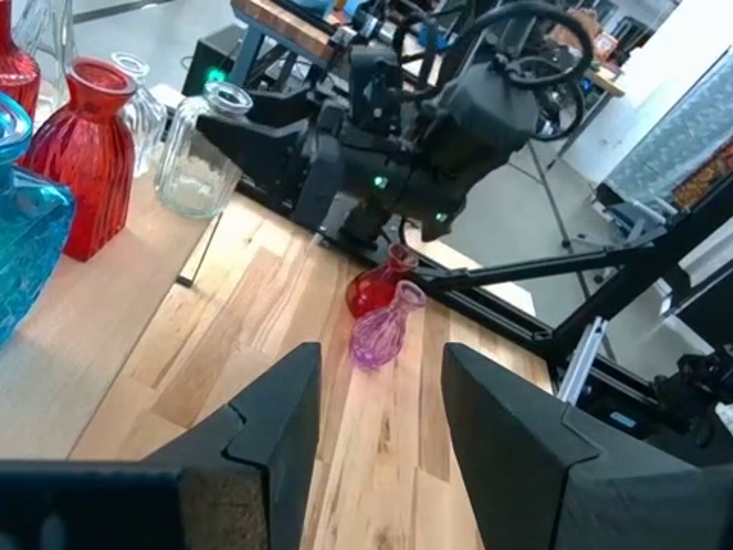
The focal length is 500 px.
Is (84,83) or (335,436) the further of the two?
(335,436)

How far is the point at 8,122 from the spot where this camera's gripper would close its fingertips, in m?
0.168

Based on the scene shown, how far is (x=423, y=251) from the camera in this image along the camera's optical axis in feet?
2.832

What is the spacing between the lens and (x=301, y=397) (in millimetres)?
78

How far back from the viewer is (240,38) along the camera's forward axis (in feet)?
7.134

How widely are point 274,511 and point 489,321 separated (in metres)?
0.754

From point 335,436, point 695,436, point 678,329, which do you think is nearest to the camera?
point 335,436

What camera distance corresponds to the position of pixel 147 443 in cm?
38.9

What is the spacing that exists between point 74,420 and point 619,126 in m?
5.920

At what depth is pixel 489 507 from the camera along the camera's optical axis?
0.272 feet

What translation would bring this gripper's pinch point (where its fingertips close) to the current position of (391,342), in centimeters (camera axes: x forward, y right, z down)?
(45.1, 2.3, 5.7)

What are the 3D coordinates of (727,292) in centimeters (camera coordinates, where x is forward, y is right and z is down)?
(329.0, 234.2, 11.5)

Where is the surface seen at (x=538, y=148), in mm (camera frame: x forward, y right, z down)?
(5561, 1895, -1392)

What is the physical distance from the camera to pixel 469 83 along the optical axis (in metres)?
0.333

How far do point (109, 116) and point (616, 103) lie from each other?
5930 millimetres

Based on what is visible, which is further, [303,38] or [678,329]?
[678,329]

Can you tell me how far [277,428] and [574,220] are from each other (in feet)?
15.570

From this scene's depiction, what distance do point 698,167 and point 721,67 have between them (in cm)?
80.5

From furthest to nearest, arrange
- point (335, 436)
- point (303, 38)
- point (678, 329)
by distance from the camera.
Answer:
1. point (678, 329)
2. point (303, 38)
3. point (335, 436)

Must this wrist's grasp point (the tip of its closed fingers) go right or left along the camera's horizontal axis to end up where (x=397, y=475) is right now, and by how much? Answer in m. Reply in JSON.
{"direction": "right", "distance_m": 0.026}

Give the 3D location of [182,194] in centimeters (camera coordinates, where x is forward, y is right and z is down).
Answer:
(37.3, -14.1, -6.1)

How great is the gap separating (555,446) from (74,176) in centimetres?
28.7

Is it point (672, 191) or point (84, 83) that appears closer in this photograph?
point (84, 83)

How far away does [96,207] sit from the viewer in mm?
284

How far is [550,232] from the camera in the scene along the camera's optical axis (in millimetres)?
3951

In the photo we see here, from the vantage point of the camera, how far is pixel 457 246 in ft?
9.755

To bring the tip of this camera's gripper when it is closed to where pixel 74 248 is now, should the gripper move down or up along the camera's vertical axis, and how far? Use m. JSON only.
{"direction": "up", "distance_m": 0.036}
